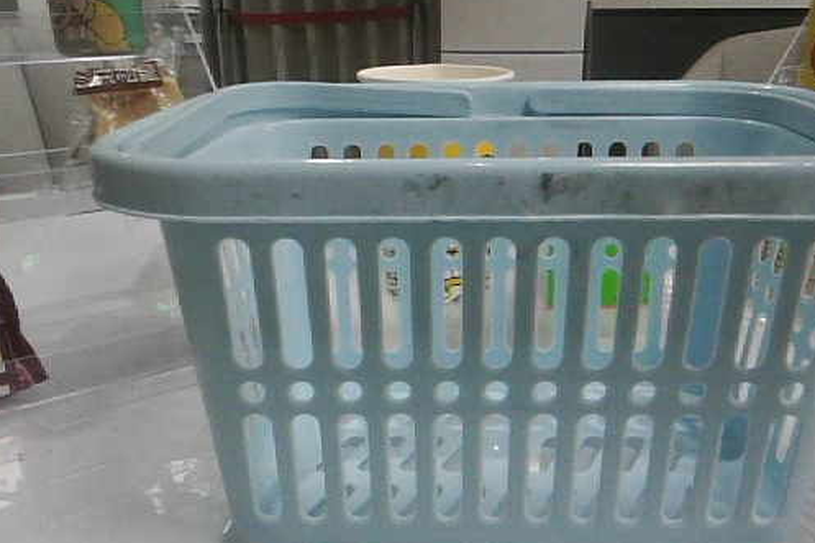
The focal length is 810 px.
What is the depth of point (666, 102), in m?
0.46
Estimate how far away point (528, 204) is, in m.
0.26
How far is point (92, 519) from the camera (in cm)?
39.2
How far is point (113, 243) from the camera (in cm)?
81.0
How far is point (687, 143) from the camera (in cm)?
46.0
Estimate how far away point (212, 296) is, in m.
0.30
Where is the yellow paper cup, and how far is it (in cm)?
(386, 74), 66.5 cm
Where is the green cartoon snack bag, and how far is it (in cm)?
(94, 9), 58.9 cm
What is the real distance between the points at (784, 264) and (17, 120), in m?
1.65
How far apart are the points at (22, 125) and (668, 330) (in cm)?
162.9
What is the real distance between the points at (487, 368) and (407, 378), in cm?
3.1
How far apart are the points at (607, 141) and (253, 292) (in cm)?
25.1
